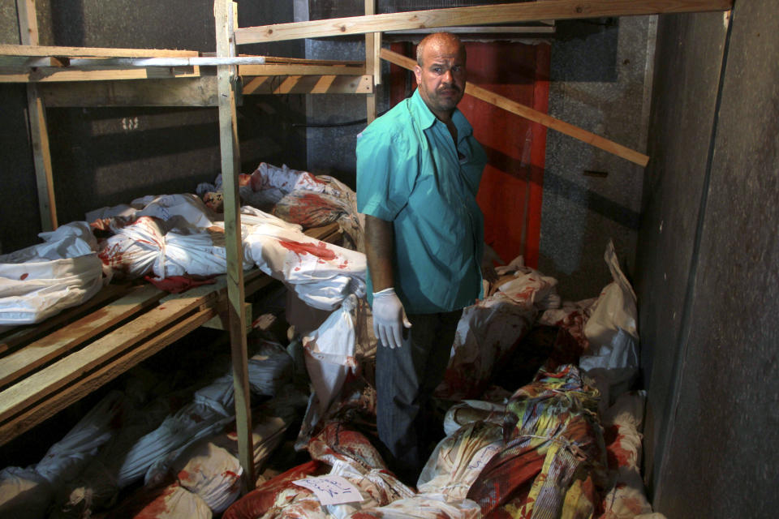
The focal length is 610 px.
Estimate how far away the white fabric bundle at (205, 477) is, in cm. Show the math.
Edges: (188, 454), (238, 497)
Physical span ≈ 26.3 cm
Apparent span = sqrt((238 - 188)^2 + (497 - 454)^2) = 66 px
Depth = focal length * physical span / apparent span = 610 * 26.3 / 66 = 243.1 cm
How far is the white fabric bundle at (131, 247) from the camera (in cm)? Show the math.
Edges: (101, 247), (163, 247)
Physical span ≈ 25.2 cm
Apparent span = 163 - 101 = 62 px
Depth = focal length * physical span / apparent span = 610 * 25.2 / 62 = 247.9 cm
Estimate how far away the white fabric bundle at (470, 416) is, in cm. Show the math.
Edges: (443, 427), (505, 405)
Physical span ≈ 28.6 cm
Apparent span = sqrt((505 - 443)^2 + (427 - 405)^2) = 66 px
Depth = focal length * physical span / apparent span = 610 * 28.6 / 66 = 264.3 cm
